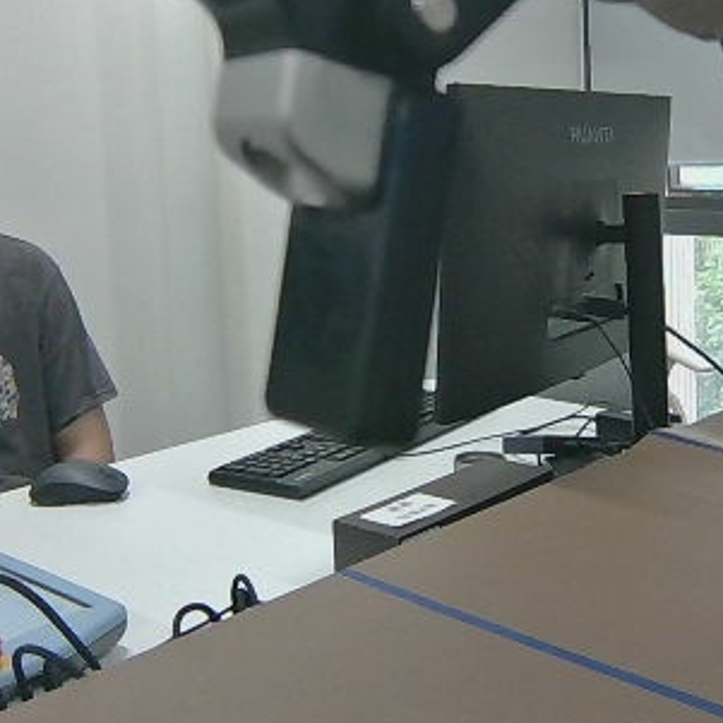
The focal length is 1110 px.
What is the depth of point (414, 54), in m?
0.148
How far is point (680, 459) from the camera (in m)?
1.016
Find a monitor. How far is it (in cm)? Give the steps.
Pixel: (539, 251)
Edges: (549, 387), (554, 89)
Size in pixels = √((554 − 549)² + (387 − 89)²) = 298 px
Physical size ≈ 31.7 cm
Distance from the camera = focal length × physical size / size in pixels = 1110 × 31.7 / 298 = 118.1 cm
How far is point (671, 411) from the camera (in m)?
1.240
